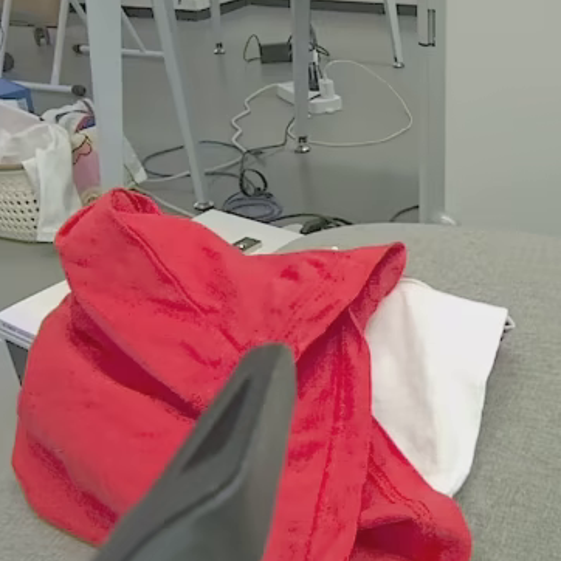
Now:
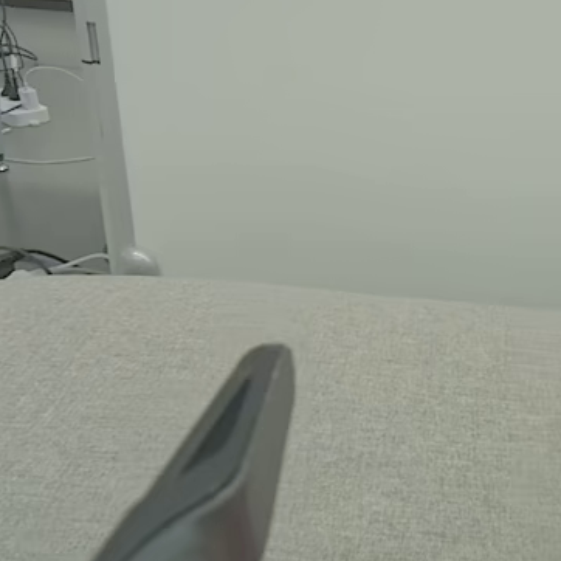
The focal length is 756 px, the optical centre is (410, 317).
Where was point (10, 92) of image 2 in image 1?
[312, 83]
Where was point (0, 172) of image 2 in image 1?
[303, 152]
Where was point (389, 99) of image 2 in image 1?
out of view
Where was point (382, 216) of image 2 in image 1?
out of view
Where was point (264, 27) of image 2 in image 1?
out of view
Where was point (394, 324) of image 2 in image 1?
out of view
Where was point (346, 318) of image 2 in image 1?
out of view
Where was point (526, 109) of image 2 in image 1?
out of view
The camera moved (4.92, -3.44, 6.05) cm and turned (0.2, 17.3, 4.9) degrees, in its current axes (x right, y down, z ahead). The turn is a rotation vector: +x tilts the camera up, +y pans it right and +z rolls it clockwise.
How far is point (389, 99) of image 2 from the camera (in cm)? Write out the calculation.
In image 1: out of view, so can't triangulate
Depth by eye: about 63.3 cm
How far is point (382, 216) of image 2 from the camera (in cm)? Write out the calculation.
In image 1: out of view, so can't triangulate
Depth by eye: about 68.9 cm
